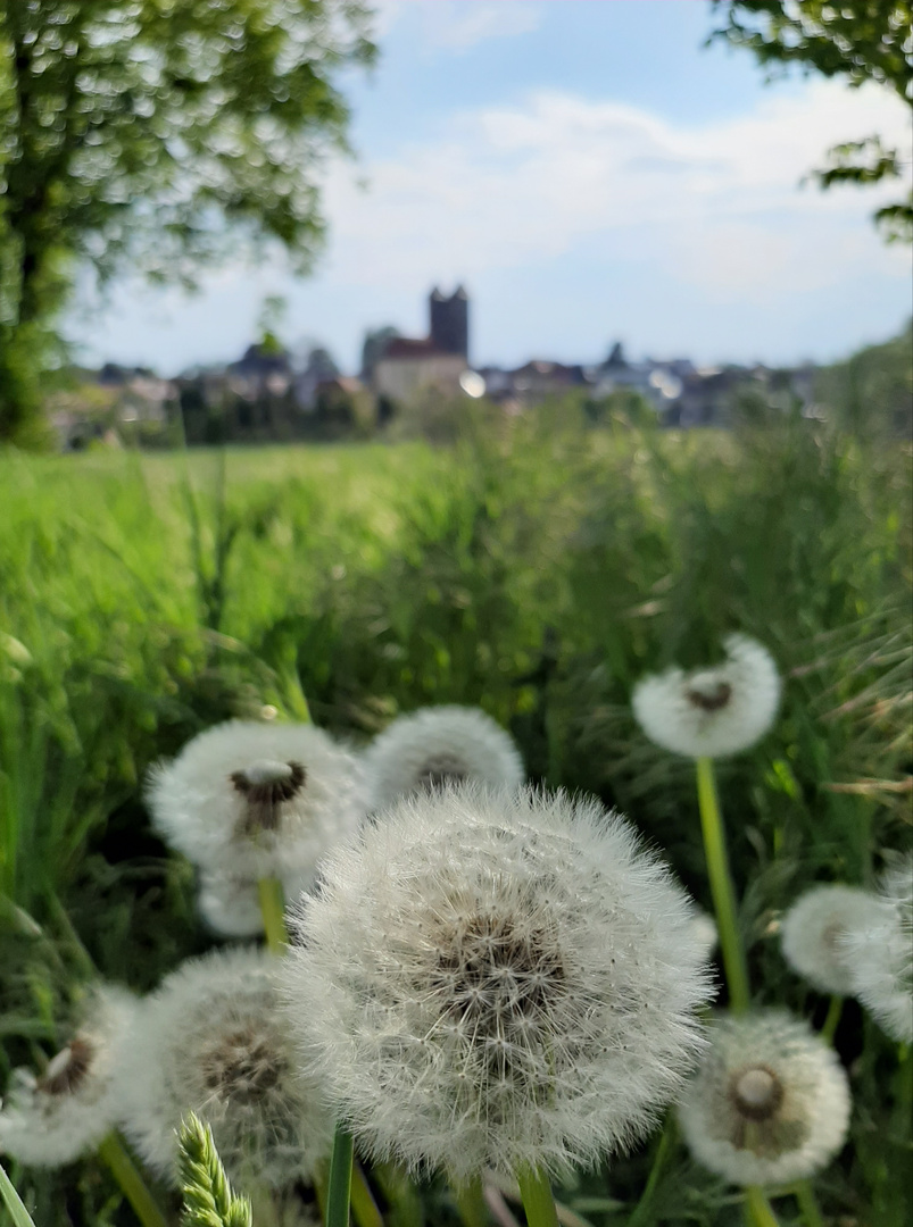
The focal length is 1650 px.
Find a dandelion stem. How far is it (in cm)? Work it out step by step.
Pixel: (722, 886)
Opposite edges: (702, 758), (741, 1011)
Size in the image = sqrt((741 - 702)**2 + (1011 - 758)**2) = 256 px
True size ~ 7.5 cm
Distance from the camera = focal length * true size / size in the image = 1650 * 7.5 / 256 = 48.3 cm
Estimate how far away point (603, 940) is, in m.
0.344
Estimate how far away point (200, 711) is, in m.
0.661
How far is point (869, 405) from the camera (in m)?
0.654
